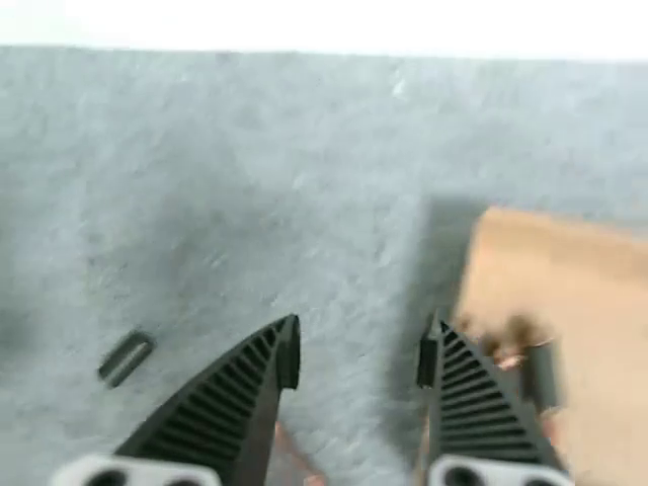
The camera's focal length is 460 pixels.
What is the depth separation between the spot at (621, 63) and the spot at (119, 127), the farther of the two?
5.0cm
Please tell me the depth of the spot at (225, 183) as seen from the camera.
34.3cm
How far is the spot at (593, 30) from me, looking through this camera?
31.1cm
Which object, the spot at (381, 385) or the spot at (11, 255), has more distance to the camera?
The spot at (11, 255)
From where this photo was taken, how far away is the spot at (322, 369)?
28.7cm
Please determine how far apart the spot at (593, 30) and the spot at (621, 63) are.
3.5cm
